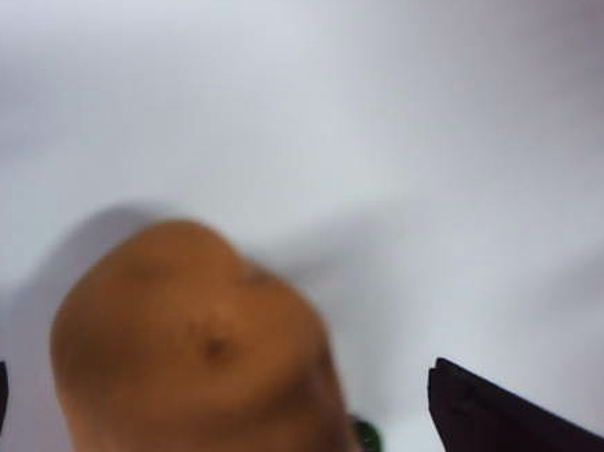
Q1. How far must the end effector travel sideways and vertically to aim directly at the potato?
A1. Just 4 mm left and 5 mm down.

Q2. How far ahead of your fingertips is the potato, counting only the way the gripper faces?
A2. 6 mm from the fingertips.

